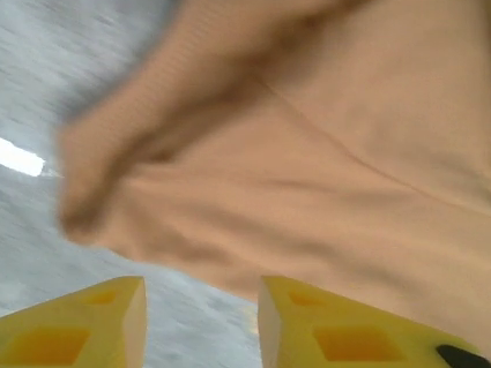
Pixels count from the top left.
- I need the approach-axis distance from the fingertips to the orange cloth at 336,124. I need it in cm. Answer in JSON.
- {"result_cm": 7.8}
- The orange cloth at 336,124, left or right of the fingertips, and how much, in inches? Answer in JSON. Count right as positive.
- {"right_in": 1.9}
